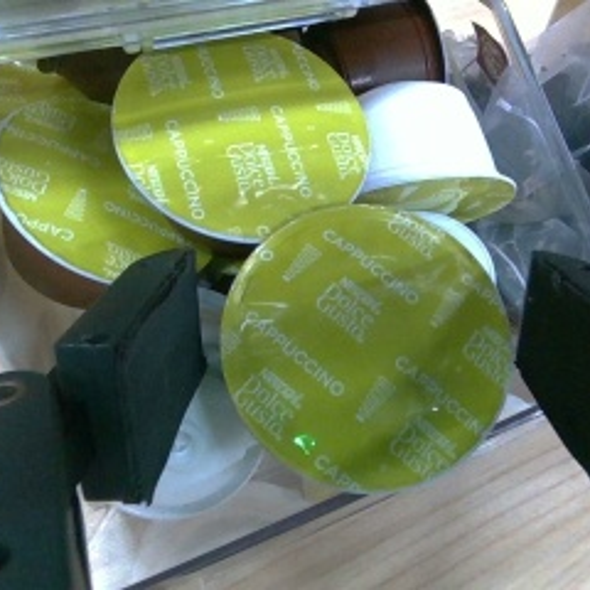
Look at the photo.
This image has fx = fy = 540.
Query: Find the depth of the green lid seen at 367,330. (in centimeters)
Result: 9.7 cm
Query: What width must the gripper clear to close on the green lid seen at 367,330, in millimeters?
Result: 52 mm
